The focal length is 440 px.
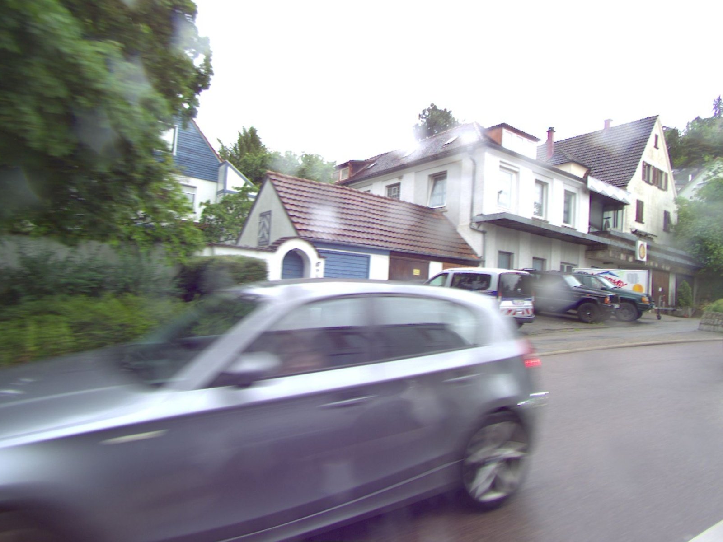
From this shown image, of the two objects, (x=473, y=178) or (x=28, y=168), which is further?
(x=473, y=178)

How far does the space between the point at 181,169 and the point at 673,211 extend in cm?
3498

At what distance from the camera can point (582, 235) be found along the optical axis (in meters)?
22.3

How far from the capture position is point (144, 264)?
378 inches

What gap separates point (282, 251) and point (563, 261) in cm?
1717

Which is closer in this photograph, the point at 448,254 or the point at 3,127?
the point at 3,127

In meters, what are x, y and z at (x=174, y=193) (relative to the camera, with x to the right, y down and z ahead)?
(-9.99, -4.00, 23.31)

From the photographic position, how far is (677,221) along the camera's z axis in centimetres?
3026

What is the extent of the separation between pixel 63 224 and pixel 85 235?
9.98 ft

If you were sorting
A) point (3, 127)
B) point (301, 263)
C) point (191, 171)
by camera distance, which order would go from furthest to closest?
point (191, 171) > point (301, 263) > point (3, 127)

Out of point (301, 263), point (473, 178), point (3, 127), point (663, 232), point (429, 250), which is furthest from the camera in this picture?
point (663, 232)

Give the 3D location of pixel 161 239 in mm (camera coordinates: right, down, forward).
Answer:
(-4757, -724, 10369)

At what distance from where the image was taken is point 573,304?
54.4 ft

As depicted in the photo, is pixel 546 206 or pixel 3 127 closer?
pixel 3 127

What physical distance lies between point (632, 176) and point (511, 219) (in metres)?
18.7

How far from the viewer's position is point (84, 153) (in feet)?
20.5

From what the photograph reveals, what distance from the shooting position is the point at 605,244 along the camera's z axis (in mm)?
24282

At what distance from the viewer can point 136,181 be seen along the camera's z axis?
378 inches

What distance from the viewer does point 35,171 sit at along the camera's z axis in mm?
6615

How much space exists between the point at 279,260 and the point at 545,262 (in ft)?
50.0

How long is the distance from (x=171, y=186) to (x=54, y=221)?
1763 cm

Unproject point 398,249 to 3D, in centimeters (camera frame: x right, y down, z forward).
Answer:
(135, -77, 1647)

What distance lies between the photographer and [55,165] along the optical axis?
6.15m
